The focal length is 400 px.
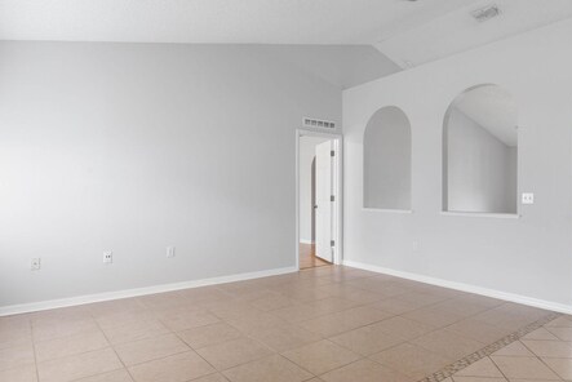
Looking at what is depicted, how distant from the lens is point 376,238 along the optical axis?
575 centimetres

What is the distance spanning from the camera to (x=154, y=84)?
4839 millimetres

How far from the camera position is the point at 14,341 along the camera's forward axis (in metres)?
3.39

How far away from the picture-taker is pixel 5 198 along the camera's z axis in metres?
4.14

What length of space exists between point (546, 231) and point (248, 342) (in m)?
3.06

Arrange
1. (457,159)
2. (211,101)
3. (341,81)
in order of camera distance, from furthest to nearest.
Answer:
(457,159) > (341,81) > (211,101)

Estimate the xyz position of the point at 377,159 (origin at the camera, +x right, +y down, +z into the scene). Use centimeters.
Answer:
(155, -53, 666)

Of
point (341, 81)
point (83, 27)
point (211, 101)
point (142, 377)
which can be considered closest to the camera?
point (142, 377)

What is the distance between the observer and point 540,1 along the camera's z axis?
368 cm

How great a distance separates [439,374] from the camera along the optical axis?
2488mm

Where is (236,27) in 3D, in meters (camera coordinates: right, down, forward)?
(-0.50, -1.72, 4.38)

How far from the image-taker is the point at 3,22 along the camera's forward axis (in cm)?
369

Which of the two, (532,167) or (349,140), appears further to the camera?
(349,140)

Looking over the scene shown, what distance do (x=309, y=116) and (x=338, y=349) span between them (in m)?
3.83

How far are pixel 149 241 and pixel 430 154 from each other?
3547 millimetres

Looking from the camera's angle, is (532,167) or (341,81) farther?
(341,81)

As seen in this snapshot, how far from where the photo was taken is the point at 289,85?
585 centimetres

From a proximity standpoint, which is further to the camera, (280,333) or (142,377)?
(280,333)

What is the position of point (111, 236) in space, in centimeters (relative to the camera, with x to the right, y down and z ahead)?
(-190, 51, 462)

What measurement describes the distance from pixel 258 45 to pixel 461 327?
161 inches

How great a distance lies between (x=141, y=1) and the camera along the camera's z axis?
11.5 feet

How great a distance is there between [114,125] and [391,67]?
3.72m

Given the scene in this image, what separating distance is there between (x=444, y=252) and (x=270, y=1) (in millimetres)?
3385
